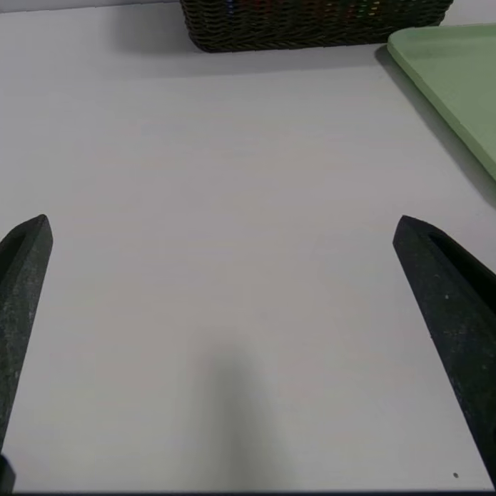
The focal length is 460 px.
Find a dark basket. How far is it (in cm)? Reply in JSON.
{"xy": [241, 18], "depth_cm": 40.6}
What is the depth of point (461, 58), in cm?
39.8
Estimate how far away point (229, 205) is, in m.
0.278
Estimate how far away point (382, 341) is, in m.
0.207
